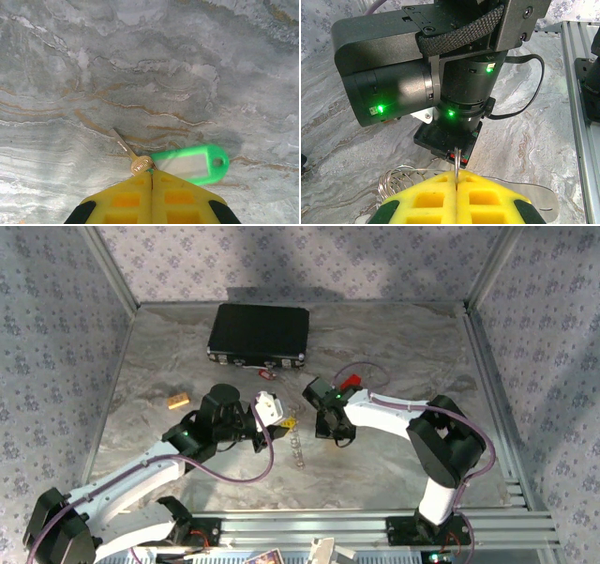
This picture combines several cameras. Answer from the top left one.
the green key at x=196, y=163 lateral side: right
